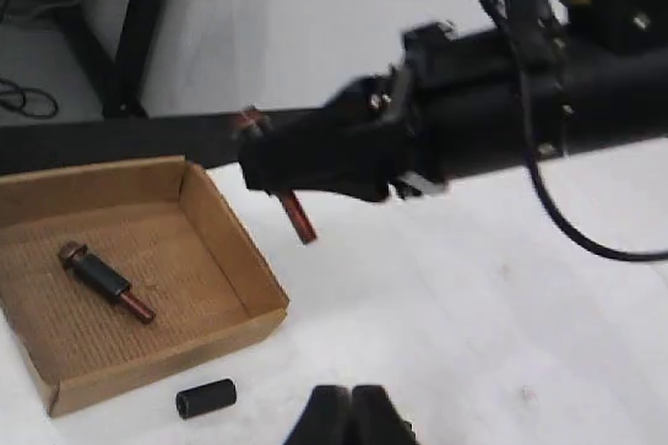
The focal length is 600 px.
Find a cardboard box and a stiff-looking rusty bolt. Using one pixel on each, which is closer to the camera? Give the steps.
Cardboard box: pixel (155, 216), depth ≈ 46.5 cm
Stiff-looking rusty bolt: pixel (86, 265), depth ≈ 39.5 cm
Compare the depths: 39.5 < 46.5
Closer to the camera: stiff-looking rusty bolt
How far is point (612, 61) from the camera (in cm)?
23.6
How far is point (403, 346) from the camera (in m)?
0.491
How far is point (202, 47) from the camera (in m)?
1.248
